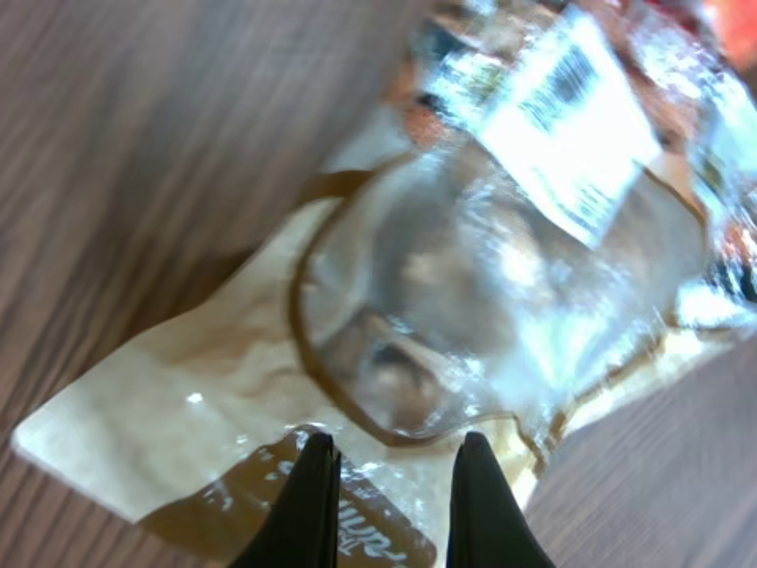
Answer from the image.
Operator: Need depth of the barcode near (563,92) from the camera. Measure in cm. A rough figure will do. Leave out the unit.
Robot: 13
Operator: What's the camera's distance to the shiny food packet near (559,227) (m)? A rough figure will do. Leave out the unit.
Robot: 0.14
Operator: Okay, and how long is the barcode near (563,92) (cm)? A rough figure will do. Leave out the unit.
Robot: 2
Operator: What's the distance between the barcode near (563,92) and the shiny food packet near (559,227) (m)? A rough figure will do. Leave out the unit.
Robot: 0.04
